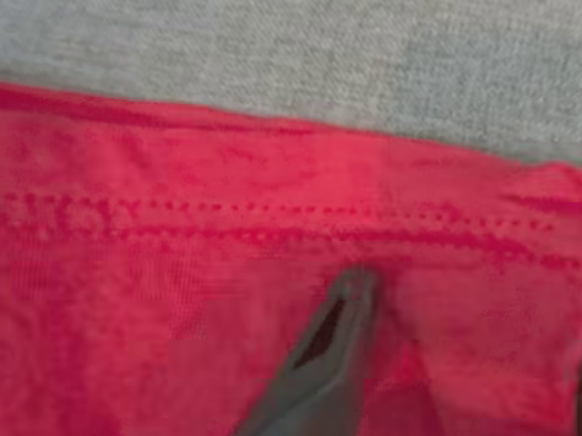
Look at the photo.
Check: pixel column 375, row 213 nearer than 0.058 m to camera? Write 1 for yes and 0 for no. 0
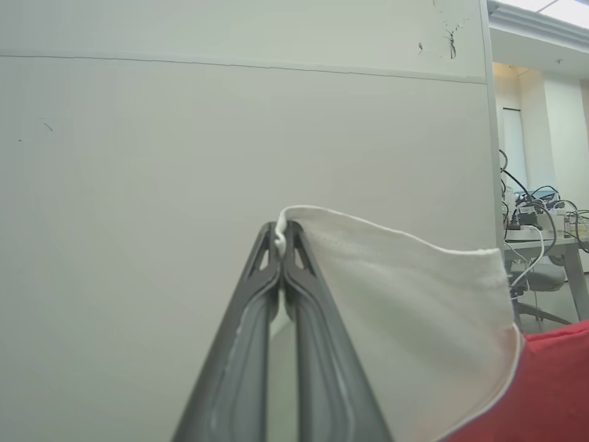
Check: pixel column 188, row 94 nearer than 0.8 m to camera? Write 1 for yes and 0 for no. 1
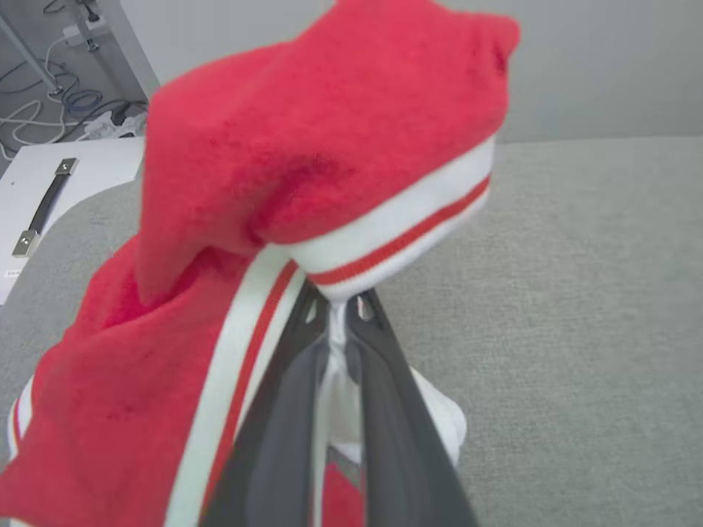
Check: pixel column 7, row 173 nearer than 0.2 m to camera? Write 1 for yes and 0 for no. 0
